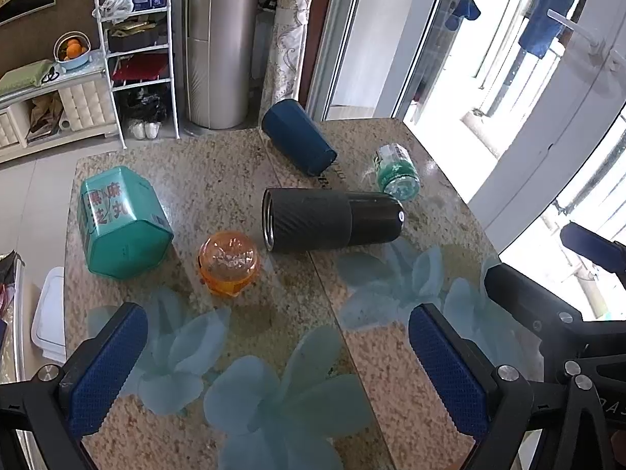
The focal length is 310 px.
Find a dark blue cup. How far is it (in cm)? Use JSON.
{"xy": [293, 133], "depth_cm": 46.5}
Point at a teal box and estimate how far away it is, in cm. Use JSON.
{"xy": [126, 234], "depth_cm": 29.4}
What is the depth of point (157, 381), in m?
0.284
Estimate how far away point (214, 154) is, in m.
0.493
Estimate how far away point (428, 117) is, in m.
1.805
